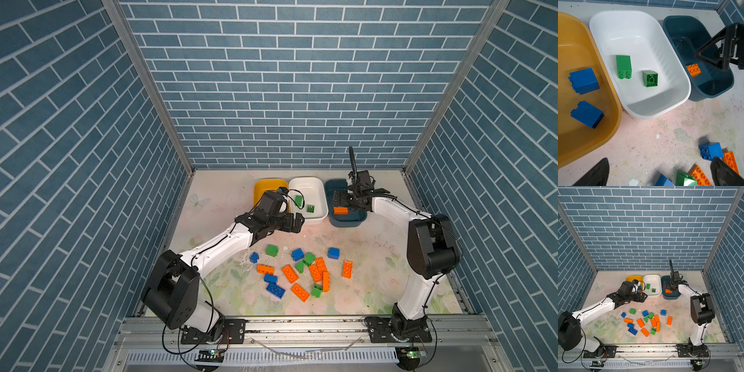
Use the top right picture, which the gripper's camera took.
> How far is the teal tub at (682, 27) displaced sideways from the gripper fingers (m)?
right by 0.078
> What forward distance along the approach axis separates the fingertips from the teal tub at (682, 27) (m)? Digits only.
0.340
